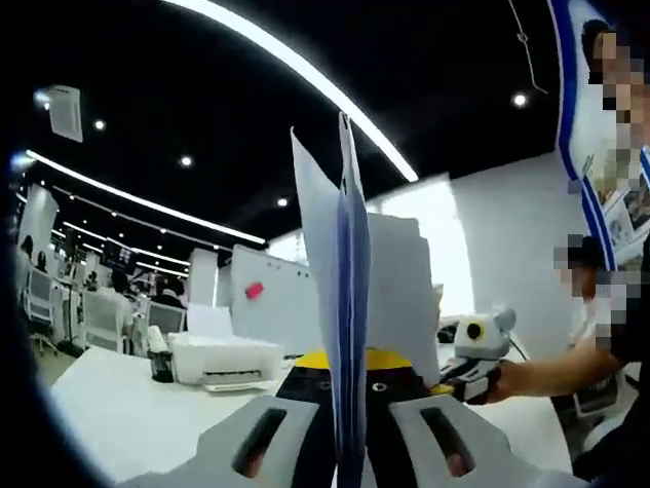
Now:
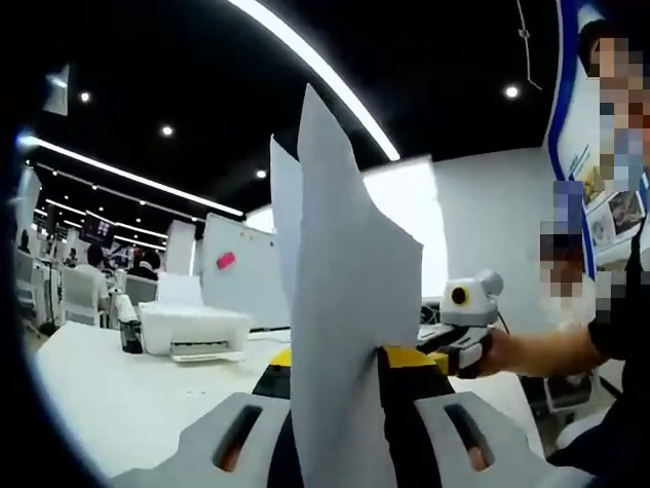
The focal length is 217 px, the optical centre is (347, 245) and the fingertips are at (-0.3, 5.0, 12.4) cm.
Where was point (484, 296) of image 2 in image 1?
[497, 331]
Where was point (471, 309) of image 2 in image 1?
[485, 343]
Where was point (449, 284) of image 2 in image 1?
[464, 319]
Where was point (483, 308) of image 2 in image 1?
[495, 342]
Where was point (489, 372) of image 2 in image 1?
[497, 399]
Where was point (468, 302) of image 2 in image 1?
[482, 337]
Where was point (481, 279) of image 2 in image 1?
[495, 314]
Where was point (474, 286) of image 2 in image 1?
[489, 321]
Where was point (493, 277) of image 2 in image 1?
[506, 313]
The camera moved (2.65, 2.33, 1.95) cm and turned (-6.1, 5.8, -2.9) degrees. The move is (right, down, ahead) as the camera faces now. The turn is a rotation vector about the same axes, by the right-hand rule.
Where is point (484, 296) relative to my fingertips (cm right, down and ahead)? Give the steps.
In image 1: (497, 331)
Lens distortion: too large to triangulate
Depth by eye ≈ 23.4 cm
Right of the camera ≈ 17.6 cm
Down from the camera ≈ 6.6 cm
Offset = (right, down, depth) − fingertips = (17.6, 6.6, 23.4) − (-0.3, 5.0, 12.4) = (17.9, 1.6, 11.0) cm
If I closed now, would that point be between the fingertips? no
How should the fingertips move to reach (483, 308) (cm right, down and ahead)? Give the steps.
In image 1: (495, 342)
Lens distortion: too large to triangulate
Depth by eye ≈ 22.8 cm
Right of the camera ≈ 17.2 cm
Down from the camera ≈ 8.0 cm
Offset = (right, down, depth) − fingertips = (17.2, 8.0, 22.8) − (-0.3, 5.0, 12.4) = (17.5, 3.0, 10.4) cm
If I closed now, would that point be between the fingertips? no
